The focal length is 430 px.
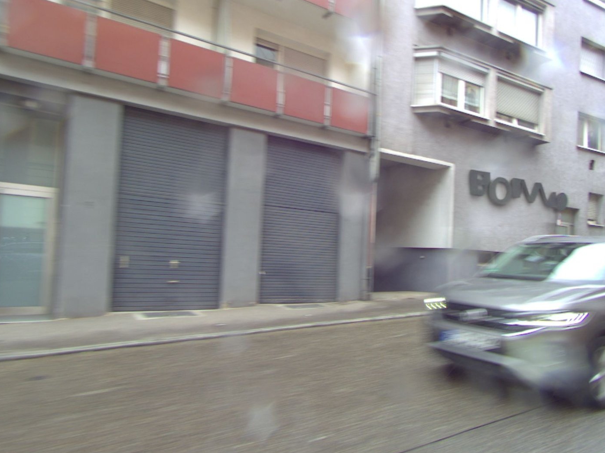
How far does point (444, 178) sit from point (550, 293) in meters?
9.21

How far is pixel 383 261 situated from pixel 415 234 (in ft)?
6.00

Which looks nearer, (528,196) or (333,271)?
(333,271)

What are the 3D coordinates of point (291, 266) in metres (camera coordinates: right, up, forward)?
(-0.28, -0.93, 10.33)

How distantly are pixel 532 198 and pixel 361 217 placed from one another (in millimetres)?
8408

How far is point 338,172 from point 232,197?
10.2ft

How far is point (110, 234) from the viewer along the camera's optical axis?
8.09m

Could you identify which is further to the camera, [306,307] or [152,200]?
[306,307]

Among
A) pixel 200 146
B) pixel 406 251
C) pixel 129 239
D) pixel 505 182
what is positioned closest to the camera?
pixel 129 239

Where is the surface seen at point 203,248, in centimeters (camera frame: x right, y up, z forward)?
(-215, -46, 915)

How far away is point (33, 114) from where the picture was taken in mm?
8016

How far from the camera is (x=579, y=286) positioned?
426cm

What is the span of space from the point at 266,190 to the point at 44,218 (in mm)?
4638

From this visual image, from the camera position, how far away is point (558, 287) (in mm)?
4260

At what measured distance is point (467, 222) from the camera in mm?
13448

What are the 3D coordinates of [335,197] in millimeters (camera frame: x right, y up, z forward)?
(828, 723, 11069)

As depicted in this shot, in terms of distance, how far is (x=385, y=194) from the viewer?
15.3 metres

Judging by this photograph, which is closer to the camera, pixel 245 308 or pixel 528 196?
pixel 245 308

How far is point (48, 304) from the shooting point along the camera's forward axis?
7.78m

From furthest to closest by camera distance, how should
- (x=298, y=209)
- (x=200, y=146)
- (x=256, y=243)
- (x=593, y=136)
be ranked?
1. (x=593, y=136)
2. (x=298, y=209)
3. (x=256, y=243)
4. (x=200, y=146)

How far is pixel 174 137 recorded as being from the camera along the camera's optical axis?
348 inches

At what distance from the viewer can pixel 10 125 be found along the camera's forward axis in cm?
780

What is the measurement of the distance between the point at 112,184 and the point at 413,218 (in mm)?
9436
